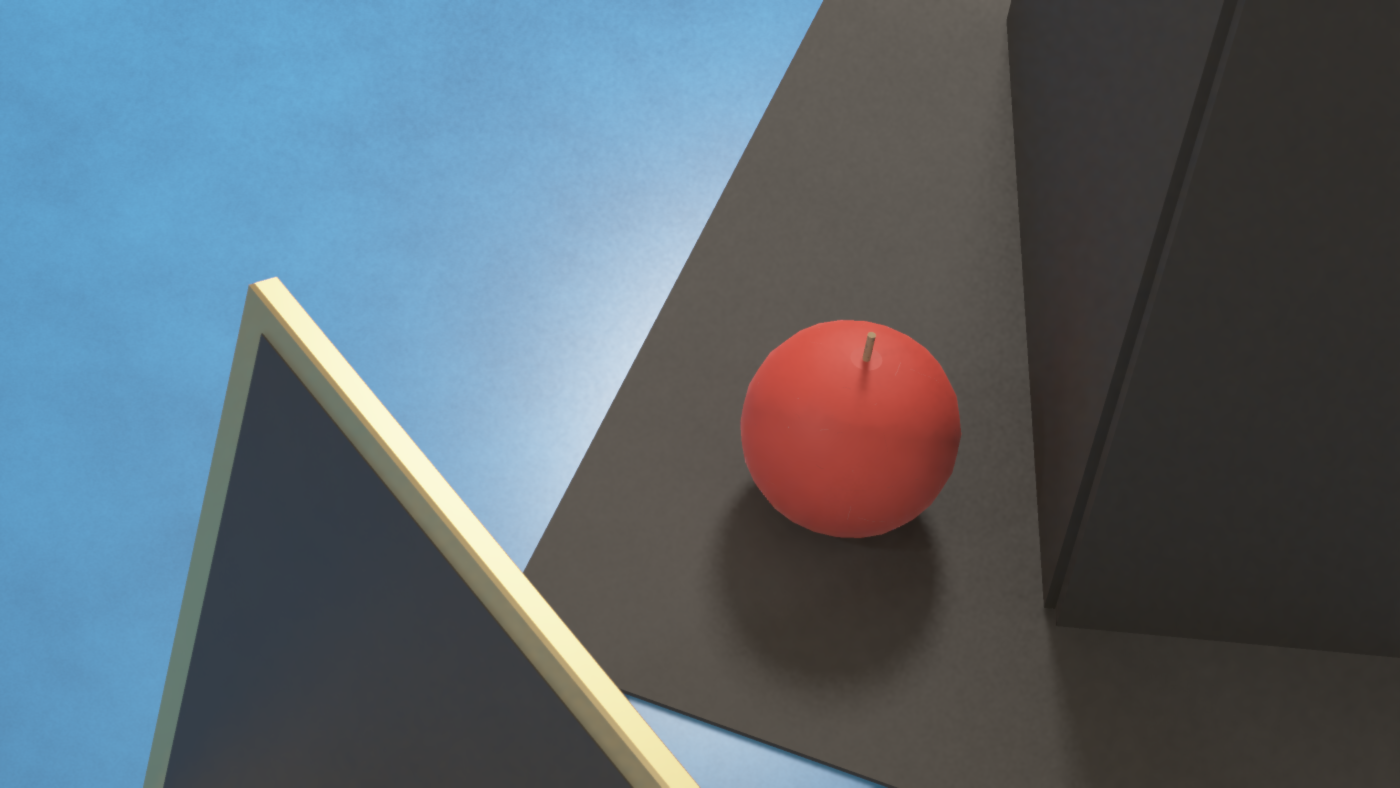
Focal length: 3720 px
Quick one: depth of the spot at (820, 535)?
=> about 1134 millimetres
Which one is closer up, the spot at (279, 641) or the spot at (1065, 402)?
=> the spot at (279, 641)
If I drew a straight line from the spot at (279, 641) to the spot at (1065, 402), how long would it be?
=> about 301 millimetres
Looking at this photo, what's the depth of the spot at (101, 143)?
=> about 1215 millimetres
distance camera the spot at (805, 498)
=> about 1102 millimetres
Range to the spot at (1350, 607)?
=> about 1112 millimetres
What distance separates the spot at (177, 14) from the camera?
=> about 1263 millimetres
